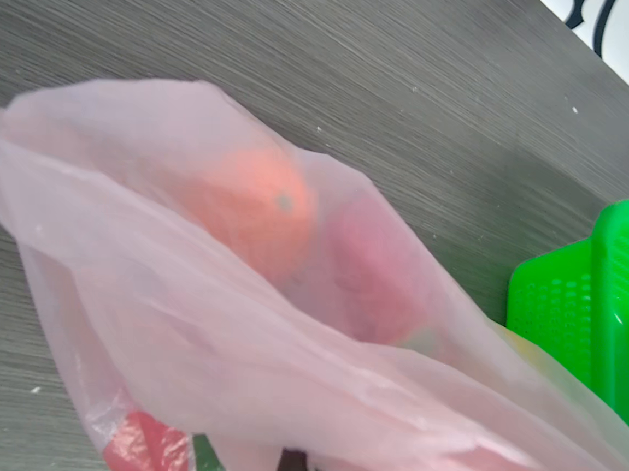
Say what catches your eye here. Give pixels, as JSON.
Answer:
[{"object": "orange", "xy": [264, 208]}]

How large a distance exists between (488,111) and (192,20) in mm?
291

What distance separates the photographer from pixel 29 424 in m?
0.167

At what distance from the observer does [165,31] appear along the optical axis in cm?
23.5

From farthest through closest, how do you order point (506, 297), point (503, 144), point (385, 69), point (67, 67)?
point (503, 144) > point (506, 297) > point (385, 69) > point (67, 67)

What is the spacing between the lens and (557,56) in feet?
1.552

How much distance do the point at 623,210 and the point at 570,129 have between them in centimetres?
22.2

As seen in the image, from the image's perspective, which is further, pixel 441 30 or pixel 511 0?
pixel 511 0

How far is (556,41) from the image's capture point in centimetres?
47.7

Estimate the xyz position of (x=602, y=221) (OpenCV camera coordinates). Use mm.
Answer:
(203, -8, 267)

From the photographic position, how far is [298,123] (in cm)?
27.2

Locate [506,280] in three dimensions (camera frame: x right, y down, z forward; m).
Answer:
(0.181, 0.041, 0.351)

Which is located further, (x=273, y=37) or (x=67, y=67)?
(x=273, y=37)

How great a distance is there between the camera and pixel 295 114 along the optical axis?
27.2cm

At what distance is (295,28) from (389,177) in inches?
5.05

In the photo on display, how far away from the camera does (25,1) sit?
0.200 metres

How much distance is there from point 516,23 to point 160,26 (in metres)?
0.402

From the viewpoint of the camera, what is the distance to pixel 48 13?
0.672 feet
